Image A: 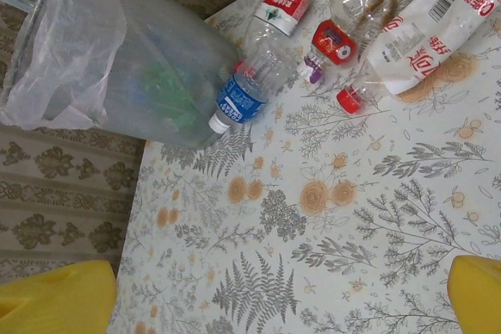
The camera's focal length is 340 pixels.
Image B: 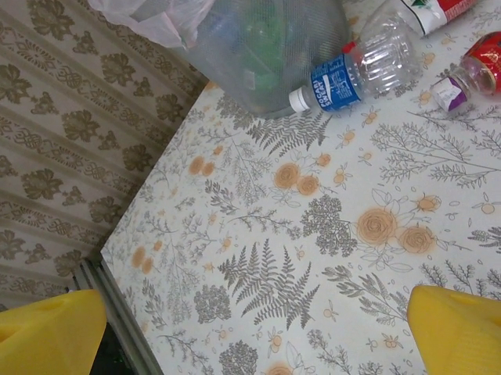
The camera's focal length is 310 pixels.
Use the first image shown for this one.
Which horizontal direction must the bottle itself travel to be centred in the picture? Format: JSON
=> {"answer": "left"}
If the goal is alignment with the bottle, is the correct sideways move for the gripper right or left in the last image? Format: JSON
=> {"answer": "right"}
